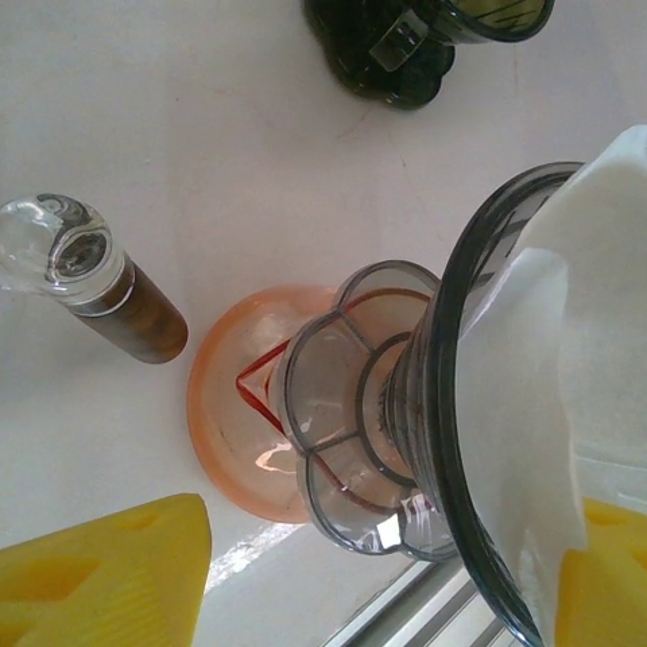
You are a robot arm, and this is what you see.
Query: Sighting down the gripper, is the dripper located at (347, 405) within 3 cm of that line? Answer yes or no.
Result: yes
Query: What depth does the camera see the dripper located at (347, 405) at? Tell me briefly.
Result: Depth: 15.7 cm.
